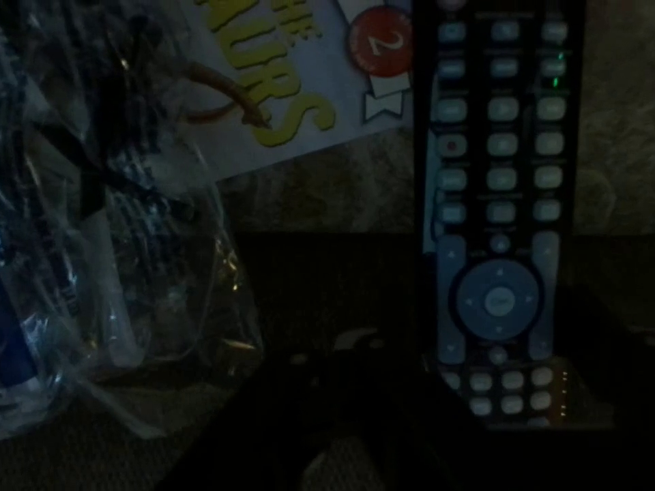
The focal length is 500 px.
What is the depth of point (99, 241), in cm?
15.6
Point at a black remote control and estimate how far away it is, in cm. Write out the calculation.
Pixel: (499, 46)
Opposite edges: (420, 214), (572, 214)
Size in the image = 572 − 420 = 152 px
True size ≈ 4.5 cm
Distance = focal length × true size ÷ size in the image = 500 × 4.5 ÷ 152 = 14.8 cm
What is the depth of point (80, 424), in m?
0.192
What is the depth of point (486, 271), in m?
0.147
